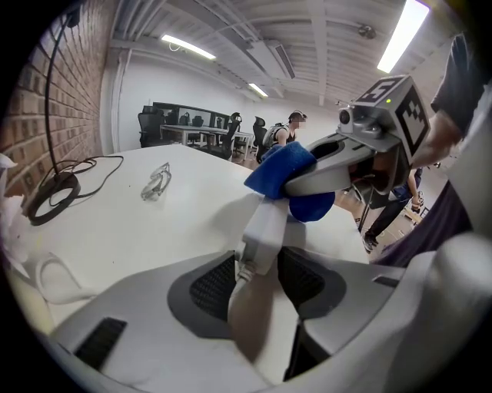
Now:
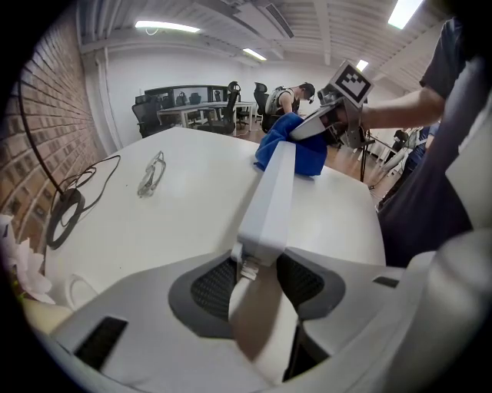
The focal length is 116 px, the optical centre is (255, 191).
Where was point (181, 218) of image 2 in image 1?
[181, 225]
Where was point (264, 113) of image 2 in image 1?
[261, 144]
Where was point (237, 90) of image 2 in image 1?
[239, 121]
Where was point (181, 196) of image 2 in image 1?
[183, 206]
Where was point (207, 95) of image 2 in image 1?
[210, 120]
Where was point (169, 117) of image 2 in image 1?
[170, 133]
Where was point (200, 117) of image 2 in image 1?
[199, 139]
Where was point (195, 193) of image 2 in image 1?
[197, 206]
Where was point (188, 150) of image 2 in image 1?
[191, 167]
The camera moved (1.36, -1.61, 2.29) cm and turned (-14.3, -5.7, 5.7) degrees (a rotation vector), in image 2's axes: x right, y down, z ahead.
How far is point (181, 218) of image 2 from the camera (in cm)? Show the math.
In image 1: (181, 225)
Lens distortion: too large to triangulate
Depth ≈ 12.9 cm
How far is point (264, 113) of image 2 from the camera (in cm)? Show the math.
In image 1: (261, 144)
Lens distortion: too large to triangulate
Depth ≈ 167.4 cm
